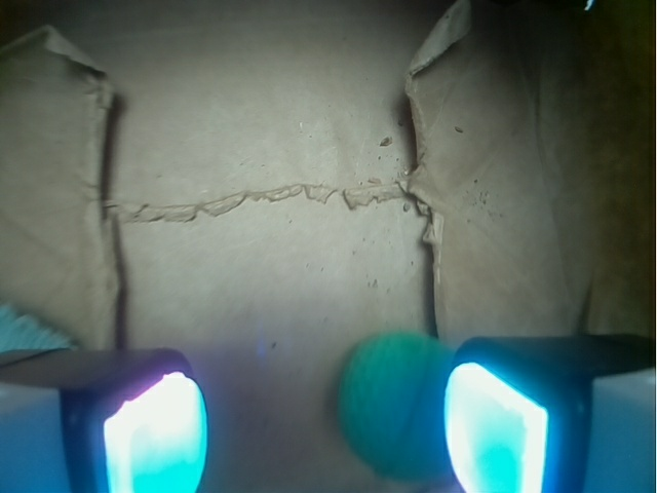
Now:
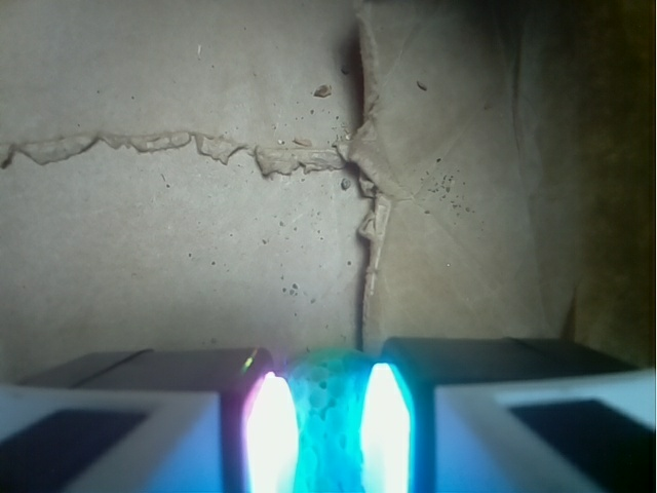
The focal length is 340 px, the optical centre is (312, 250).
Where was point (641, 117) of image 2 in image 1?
[641, 133]
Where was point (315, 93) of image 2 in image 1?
[381, 144]
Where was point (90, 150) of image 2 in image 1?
[242, 204]
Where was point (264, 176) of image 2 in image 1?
[350, 208]
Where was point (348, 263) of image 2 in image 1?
[411, 263]
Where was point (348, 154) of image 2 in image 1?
[407, 188]
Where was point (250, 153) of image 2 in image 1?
[340, 193]
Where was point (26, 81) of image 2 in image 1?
[194, 162]
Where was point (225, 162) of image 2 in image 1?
[324, 202]
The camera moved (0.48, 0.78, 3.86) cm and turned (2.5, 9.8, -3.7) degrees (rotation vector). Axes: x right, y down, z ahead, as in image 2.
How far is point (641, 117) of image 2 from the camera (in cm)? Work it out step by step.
Match in image 1: (641, 133)
Lens distortion: too large to triangulate
Estimated depth ≈ 7.9 cm
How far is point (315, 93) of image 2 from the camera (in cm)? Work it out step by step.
Match in image 1: (381, 144)
Lens distortion: small
Corrected for the turn = (381, 144) rotated by (-2.5, -9.8, 3.7) degrees = (327, 165)
Disparity in y = 165 − 93 = 72 px
Pixels from centre = 165 − 250 = -85 px
Depth = (focal length × move down − pixels from centre × move ahead) / disparity = (340 × 0.78 − (-85) × 3.86) / 72 = (265.2 − (-328.1)) / 72 = 593.3 / 72 = 8.2 cm
